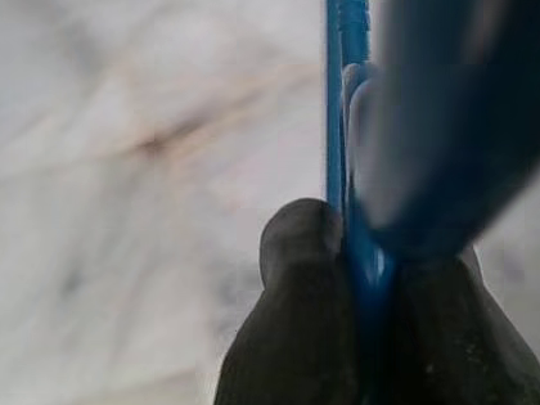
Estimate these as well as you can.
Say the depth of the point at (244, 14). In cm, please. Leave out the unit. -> 80.7
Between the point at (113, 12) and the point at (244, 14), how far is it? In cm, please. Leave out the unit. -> 20.3
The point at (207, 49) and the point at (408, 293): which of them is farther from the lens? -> point at (207, 49)
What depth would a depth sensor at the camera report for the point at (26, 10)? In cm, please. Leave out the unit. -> 83.2
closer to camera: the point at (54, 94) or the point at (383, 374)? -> point at (383, 374)
